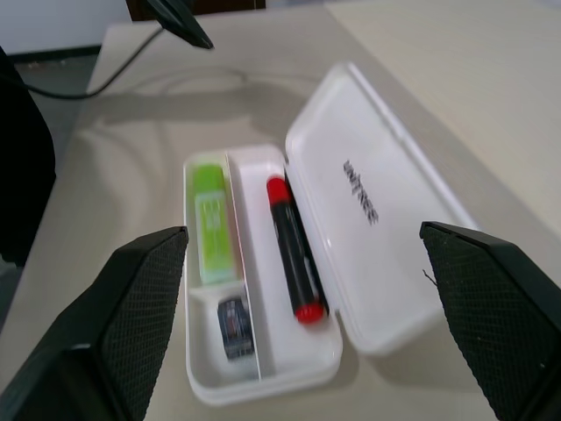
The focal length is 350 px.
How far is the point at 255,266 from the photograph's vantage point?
0.24m

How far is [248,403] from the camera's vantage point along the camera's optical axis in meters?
0.18

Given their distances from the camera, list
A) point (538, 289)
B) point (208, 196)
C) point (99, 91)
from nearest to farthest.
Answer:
point (538, 289)
point (208, 196)
point (99, 91)

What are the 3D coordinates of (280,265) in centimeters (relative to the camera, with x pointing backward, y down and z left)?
(-24.4, 3.8, -0.4)

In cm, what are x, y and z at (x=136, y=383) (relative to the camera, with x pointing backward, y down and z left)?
(-6.6, 3.3, 2.7)

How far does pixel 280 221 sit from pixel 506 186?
0.20m

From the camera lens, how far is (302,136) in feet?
0.94

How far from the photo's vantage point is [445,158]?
0.32 meters

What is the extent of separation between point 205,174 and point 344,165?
0.398 feet

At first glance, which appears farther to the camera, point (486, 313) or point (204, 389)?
point (204, 389)

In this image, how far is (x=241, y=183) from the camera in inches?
11.78

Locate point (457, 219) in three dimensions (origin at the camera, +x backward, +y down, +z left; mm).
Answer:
(-138, 3, -73)

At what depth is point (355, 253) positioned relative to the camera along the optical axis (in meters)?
0.21

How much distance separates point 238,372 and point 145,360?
0.435 ft

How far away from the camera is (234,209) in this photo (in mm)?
274

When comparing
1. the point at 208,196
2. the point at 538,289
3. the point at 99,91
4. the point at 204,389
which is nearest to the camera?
the point at 538,289

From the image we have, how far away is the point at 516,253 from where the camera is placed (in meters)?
0.07

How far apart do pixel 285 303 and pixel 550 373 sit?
0.565 feet

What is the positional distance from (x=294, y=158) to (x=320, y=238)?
0.08 metres

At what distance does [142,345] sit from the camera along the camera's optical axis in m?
0.07

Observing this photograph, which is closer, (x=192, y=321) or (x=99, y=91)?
(x=192, y=321)

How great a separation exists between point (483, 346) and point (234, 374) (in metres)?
0.15

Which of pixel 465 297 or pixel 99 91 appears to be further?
pixel 99 91
